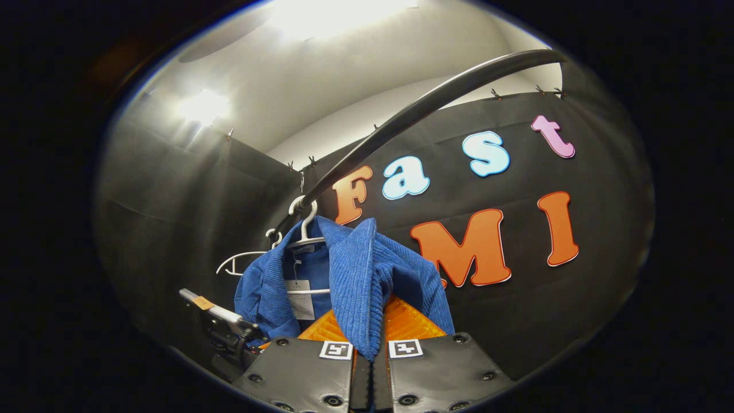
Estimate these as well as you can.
Tell me how far it is between the spot at (407, 191) and the spot at (382, 164). Use inches. 10.3 inches
Which is nearer to the camera, would you say: the spot at (343, 82) or the spot at (482, 248)? the spot at (482, 248)
What is the depth value of the spot at (222, 150) in inches? 34.0 inches
Quick one: depth of the spot at (499, 137) in inches? 25.7 inches
Find the real distance, not the image one, between the spot at (343, 82) and the spot at (222, 150). Use inches. 64.8 inches
Need depth of the spot at (382, 164) from the camera. Use inches. 39.8 inches
